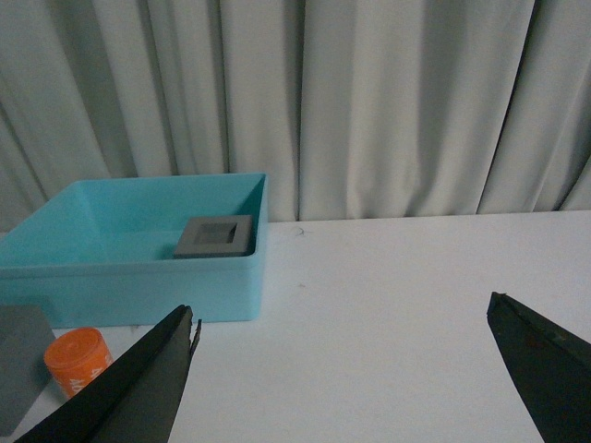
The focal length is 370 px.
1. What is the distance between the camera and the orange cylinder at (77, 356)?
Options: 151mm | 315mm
315mm
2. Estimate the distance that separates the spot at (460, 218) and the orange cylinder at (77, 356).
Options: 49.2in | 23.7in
23.7in
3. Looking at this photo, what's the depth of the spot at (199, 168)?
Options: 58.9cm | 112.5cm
58.9cm
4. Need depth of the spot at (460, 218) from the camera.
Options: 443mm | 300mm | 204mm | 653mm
653mm
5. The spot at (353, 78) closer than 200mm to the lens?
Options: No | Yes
No
